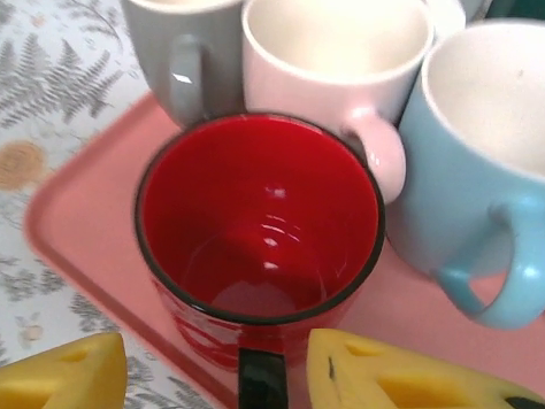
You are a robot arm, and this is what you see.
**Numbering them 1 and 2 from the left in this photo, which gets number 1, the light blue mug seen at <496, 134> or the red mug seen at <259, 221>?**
The red mug.

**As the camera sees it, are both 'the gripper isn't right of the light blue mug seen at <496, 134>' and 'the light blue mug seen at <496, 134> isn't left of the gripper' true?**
Yes.

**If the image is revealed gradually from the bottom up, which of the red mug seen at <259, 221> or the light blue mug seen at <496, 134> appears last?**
The light blue mug.

